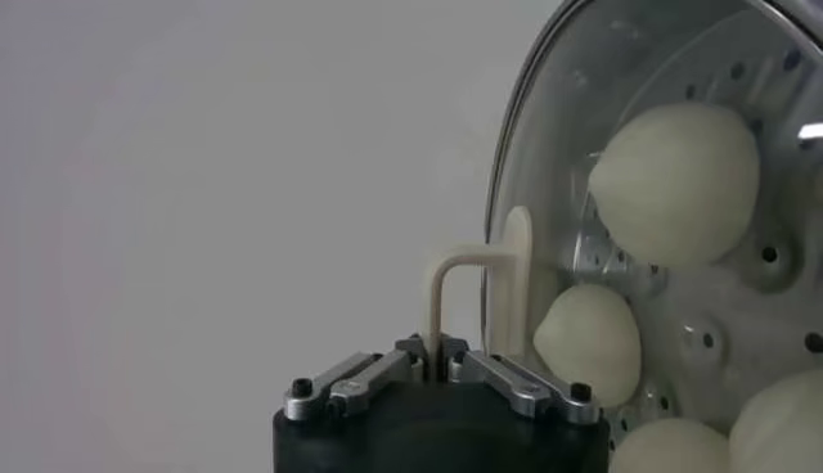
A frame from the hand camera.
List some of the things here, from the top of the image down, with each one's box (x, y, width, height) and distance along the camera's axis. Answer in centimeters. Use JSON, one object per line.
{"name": "white steamed bun", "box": [589, 103, 170, 163], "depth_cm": 17.8}
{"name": "white steamed bun", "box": [534, 285, 106, 122], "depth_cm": 25.1}

